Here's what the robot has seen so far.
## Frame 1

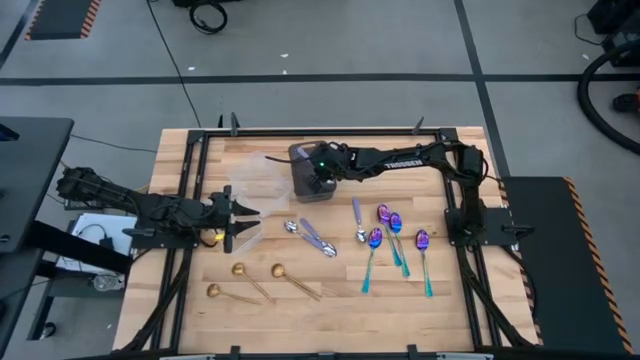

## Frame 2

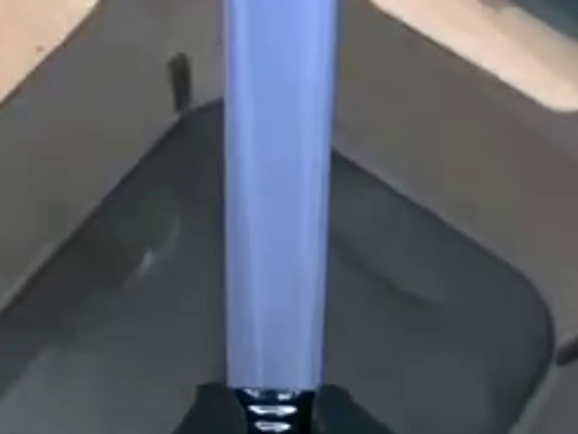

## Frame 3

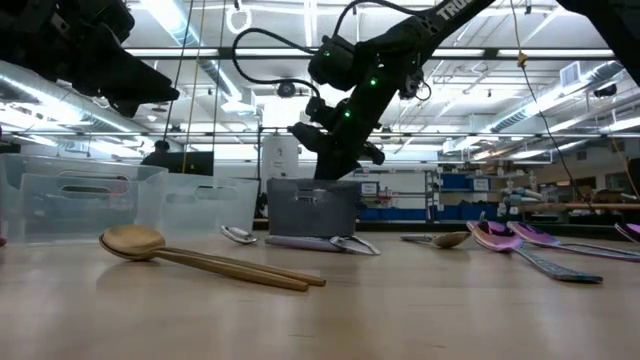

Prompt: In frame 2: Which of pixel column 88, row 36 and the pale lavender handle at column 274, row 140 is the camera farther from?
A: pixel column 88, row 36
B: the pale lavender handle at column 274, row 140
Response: A

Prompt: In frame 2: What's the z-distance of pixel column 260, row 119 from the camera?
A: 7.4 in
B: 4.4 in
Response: B

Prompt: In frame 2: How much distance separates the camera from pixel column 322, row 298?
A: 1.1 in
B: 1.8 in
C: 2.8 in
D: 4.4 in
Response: D

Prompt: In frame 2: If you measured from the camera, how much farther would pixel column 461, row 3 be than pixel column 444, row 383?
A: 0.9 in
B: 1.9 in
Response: B

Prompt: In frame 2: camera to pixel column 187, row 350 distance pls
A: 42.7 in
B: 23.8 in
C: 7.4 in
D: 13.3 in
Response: C

